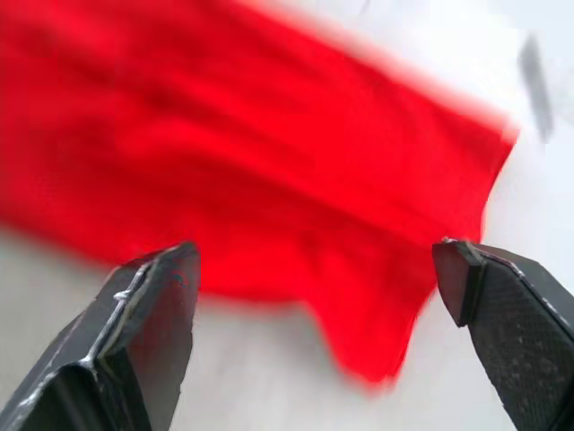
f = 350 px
From the surface at <541, 131> to the t-shirt located at <232, 152> it is nineteen centimetres.
From the surface at <267, 22> to the surface at <295, 200> it is eleven centimetres.
From the surface at <186, 101> to the surface at <456, 241> it is fifteen centimetres.
From the surface at <315, 244> to the surface at <334, 44> it is twelve centimetres.
The estimated depth of the t-shirt located at <232, 152> from the camera is eighteen centimetres.
From the lens, the surface at <295, 200> is about eighteen centimetres away.
The surface at <267, 22> has a depth from the camera of twenty-one centimetres.
The estimated depth of the surface at <315, 244> from the camera is eighteen centimetres.
